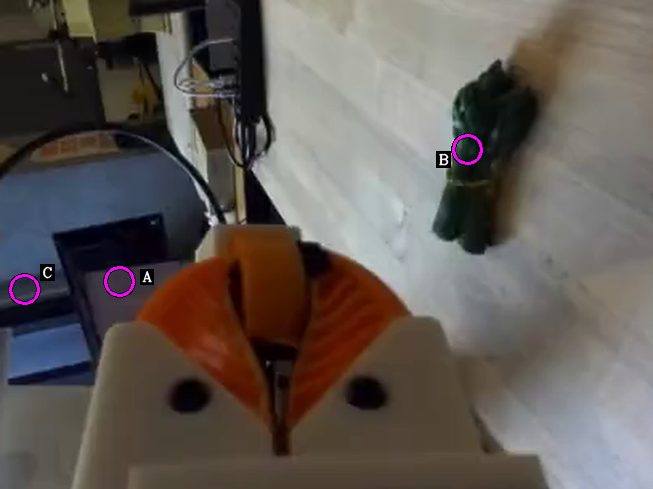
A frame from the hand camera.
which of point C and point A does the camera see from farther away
Point C is deeper.

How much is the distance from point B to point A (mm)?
Estimated: 989 millimetres.

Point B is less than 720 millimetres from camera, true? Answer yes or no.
Yes.

